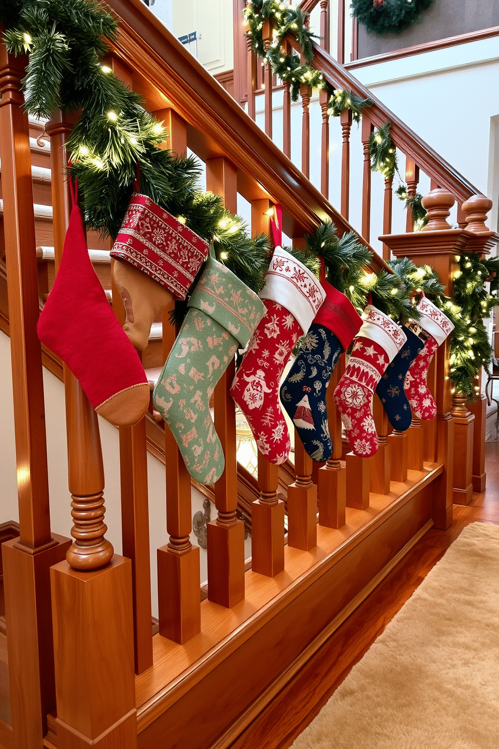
Next: overall length of the red stocking with white snowflake near (x=275, y=351). In m, please.
Answer: 0.47 metres.
What does the green stocking near (x=204, y=365) measure lengthwise (m)?
Answer: 0.42 metres.
What distance separates the red stocking with white snowflake near (x=275, y=351) from the camera (m)?
Answer: 1.86 metres.
